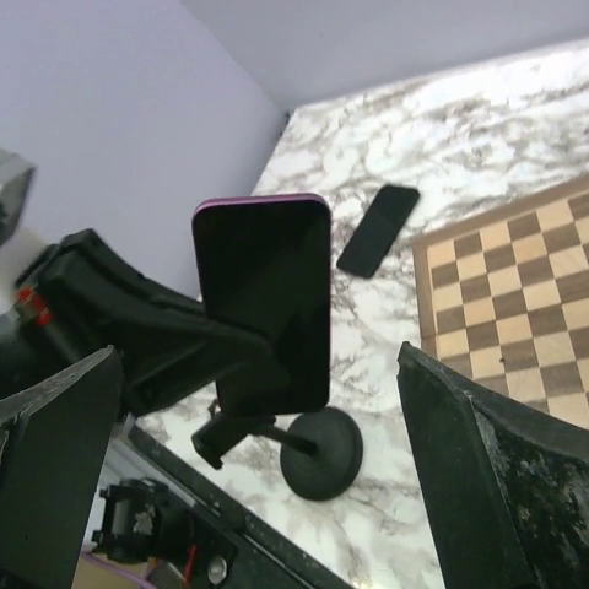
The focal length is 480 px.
Side of the phone stand at x=322, y=441 the gripper is on (as seen in the image): left
To come in line with the gripper, the chessboard at x=542, y=288 has to travel across the image to the left.
Vertical direction in the photo, the phone stand at x=322, y=441 to the chessboard at x=542, y=288: up.
